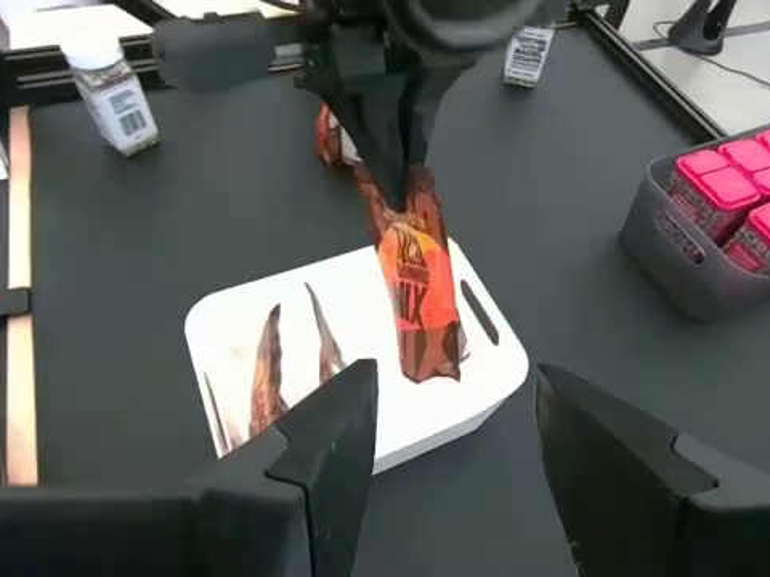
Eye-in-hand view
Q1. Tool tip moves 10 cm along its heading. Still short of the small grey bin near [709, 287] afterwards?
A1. Yes.

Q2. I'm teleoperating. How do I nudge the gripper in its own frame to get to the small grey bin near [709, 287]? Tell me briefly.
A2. Shift 0.236 m right, 0.092 m down and 0.307 m forward.

